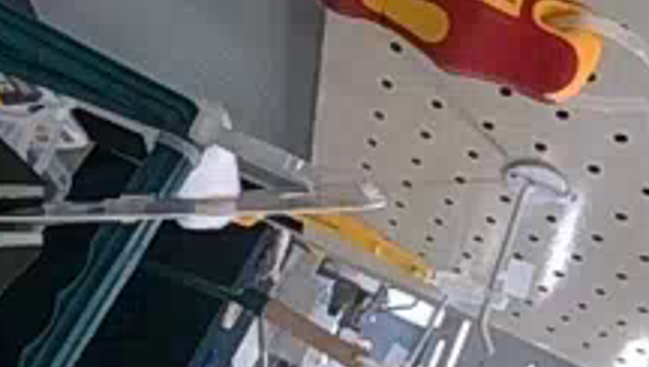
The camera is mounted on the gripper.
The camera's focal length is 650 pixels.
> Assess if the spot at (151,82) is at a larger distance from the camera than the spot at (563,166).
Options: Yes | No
No
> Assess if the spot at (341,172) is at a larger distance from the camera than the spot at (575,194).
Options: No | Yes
Yes
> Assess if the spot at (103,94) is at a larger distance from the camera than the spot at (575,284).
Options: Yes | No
No
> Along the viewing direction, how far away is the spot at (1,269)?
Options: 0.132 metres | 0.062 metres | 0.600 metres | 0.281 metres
0.132 metres
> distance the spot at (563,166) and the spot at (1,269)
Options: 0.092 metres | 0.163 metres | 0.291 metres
0.291 metres
